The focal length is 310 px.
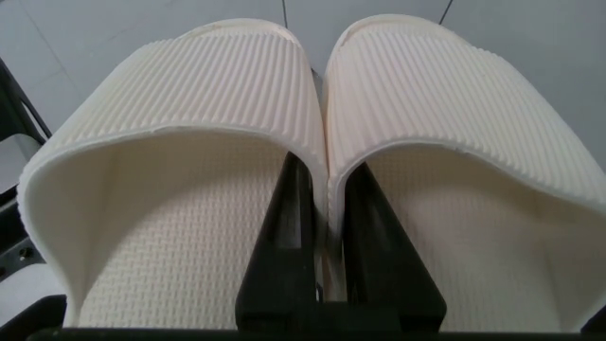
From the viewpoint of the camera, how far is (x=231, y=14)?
0.78 m

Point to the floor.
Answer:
(85, 38)

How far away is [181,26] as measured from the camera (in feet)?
2.52
